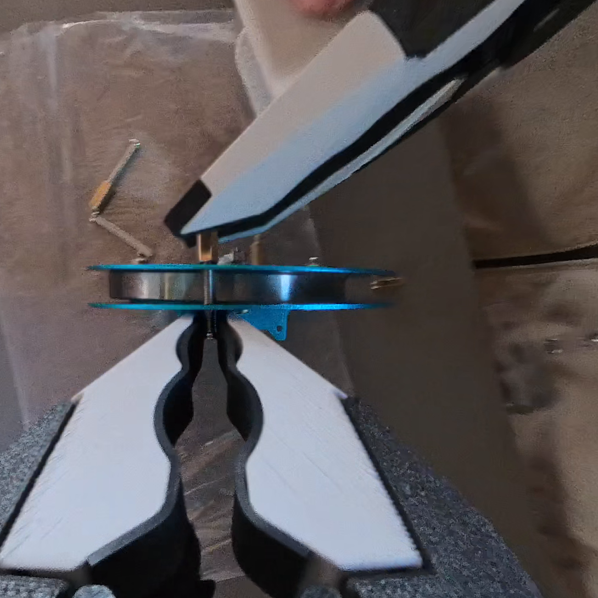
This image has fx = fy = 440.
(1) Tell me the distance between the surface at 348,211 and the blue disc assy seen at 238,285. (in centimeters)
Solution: 15.0 centimeters.
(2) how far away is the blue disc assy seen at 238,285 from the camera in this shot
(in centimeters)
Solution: 12.6 centimeters.
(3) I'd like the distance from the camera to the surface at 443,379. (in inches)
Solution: 10.4 inches.
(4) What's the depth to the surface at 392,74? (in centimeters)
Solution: 10.6 centimeters.
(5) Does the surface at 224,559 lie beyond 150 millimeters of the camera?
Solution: Yes.
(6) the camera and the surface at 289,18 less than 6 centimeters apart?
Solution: No.
